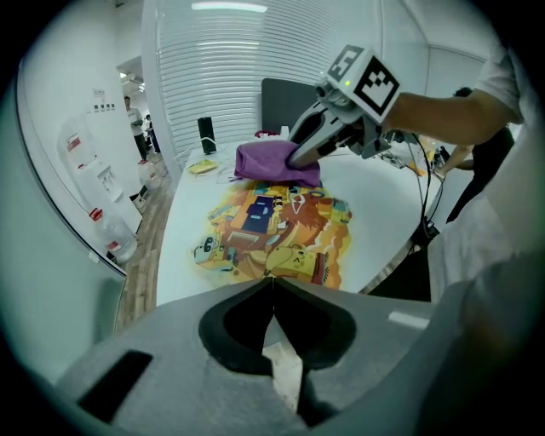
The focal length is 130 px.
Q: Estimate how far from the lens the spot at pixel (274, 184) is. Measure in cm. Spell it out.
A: Twenty-three centimetres.
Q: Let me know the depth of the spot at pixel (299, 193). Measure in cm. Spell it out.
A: Twenty-one centimetres.
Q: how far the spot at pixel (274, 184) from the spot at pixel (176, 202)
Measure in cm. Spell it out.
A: Eighteen centimetres.
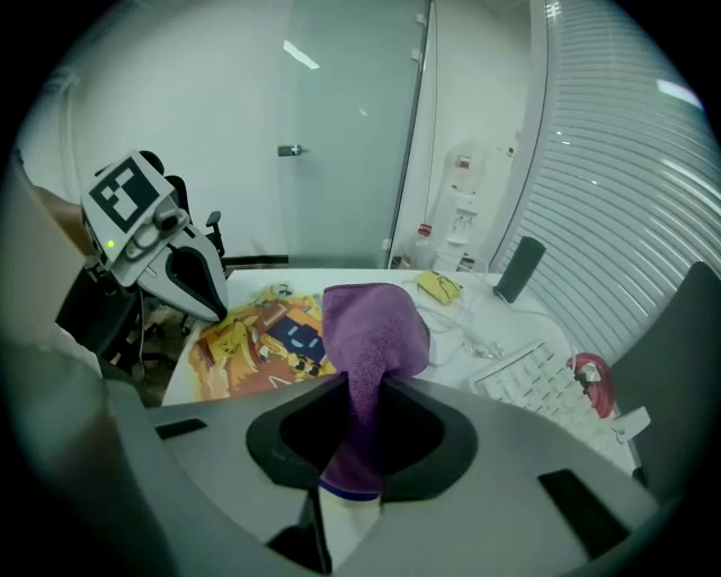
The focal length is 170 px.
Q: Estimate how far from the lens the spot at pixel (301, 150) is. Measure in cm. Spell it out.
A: Ninety-seven centimetres.
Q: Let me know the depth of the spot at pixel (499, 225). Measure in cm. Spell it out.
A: Thirty-eight centimetres.
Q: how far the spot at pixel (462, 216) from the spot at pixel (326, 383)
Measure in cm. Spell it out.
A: One hundred seventy centimetres.
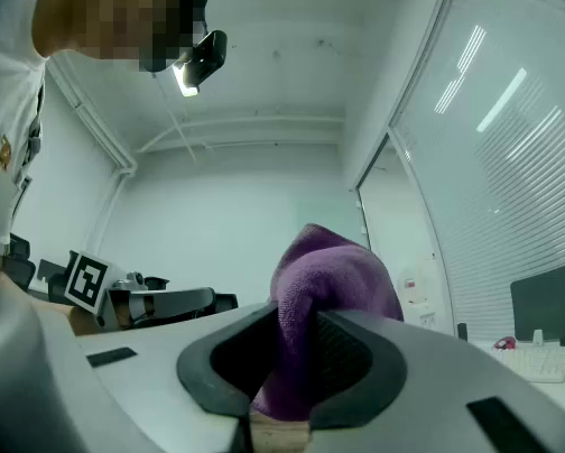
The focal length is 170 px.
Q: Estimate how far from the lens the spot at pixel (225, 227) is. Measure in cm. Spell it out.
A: Two hundred twelve centimetres.
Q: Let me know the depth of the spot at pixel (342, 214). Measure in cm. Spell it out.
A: One hundred ninety-three centimetres.
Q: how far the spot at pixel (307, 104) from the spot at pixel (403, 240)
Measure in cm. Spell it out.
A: Two hundred forty-one centimetres.
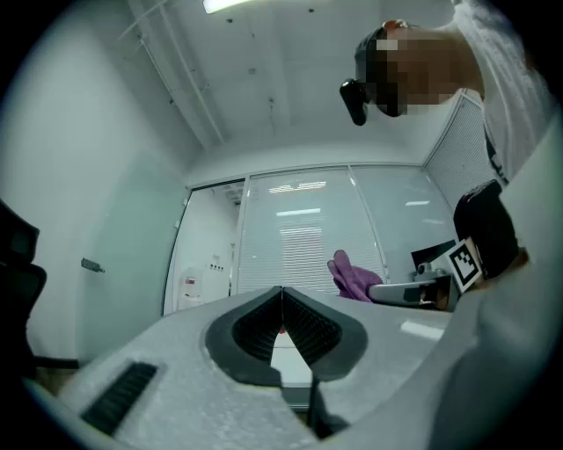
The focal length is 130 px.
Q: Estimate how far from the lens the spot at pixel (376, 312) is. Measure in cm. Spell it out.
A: Five centimetres.
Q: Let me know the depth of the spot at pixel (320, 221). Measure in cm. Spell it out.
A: One hundred twenty-two centimetres.
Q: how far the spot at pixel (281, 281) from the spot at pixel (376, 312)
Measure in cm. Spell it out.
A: One hundred seven centimetres.
